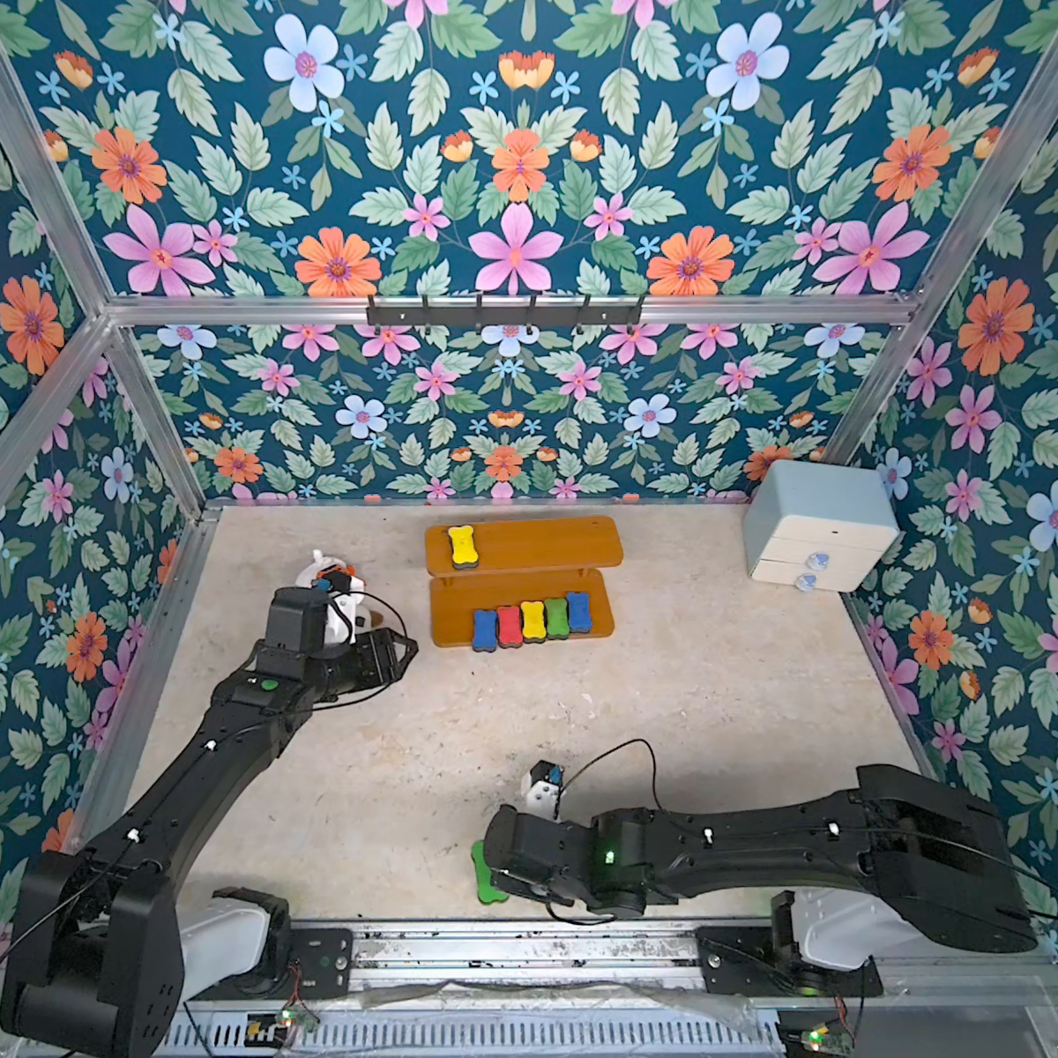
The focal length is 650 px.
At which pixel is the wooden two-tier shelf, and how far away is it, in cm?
(546, 582), 109.1 cm
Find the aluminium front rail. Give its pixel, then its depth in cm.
(413, 980), 74.7 cm
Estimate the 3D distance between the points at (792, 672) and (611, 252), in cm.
68.5
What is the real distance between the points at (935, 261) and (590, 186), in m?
0.50
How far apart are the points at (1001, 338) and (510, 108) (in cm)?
68.7
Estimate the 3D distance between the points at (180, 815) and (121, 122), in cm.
80.5
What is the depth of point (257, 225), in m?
0.87
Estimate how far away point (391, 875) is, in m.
0.82
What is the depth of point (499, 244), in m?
0.90
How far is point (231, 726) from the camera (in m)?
0.56
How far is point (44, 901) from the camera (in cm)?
41.1
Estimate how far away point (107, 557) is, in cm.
101.2
